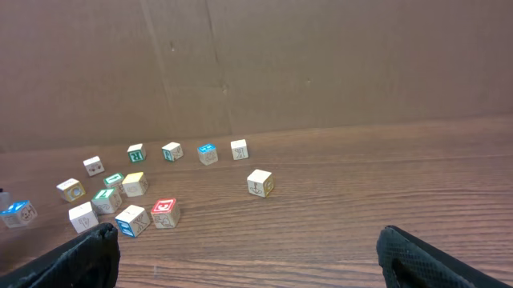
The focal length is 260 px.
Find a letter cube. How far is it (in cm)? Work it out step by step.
Location: (132, 219)
Edge pixels: (121, 230), (145, 211)
Span in pixels = sqrt((145 - 121)^2 + (230 - 211)^2) = 31 px
Actual span: about 4.1 cm
Depth = focal length * actual span / span in pixels = 260 * 4.1 / 31 = 34.4 cm
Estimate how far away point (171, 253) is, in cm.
33.1
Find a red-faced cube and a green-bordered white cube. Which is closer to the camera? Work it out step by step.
Red-faced cube: at (166, 210), depth: about 36.6 cm
Green-bordered white cube: at (106, 200), depth: about 41.7 cm
Comparison: 36.6 < 41.7
Answer: red-faced cube
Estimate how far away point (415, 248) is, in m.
0.075
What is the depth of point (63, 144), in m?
0.762
